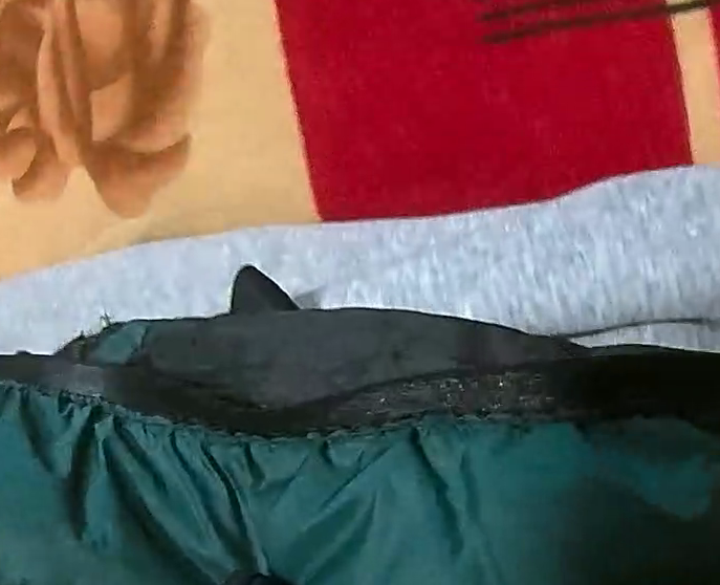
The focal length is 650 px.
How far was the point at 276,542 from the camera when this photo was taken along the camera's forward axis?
117 millimetres

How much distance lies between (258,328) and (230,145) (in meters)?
0.11

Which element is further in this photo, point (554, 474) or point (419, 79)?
point (419, 79)

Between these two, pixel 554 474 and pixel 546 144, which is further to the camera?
pixel 546 144

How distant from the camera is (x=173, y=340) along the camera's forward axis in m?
0.17

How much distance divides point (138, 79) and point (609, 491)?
0.26 meters

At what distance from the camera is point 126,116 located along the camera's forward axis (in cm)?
27.7

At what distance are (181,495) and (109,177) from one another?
0.662 feet

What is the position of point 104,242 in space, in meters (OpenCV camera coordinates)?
(-0.127, -0.027, 0.301)

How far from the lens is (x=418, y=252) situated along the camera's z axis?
19.1 centimetres

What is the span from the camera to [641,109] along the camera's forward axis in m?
0.17

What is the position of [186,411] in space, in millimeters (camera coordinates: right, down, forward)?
(-39, 24, 137)

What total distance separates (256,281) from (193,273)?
4.5 centimetres

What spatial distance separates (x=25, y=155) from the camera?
32.5 centimetres

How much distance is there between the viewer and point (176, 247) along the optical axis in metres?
0.27

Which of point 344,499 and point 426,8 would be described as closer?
point 344,499

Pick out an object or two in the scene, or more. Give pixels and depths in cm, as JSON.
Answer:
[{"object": "folded dark green puffer jacket", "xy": [438, 490], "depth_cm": 10.1}]

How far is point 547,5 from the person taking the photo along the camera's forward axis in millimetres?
182
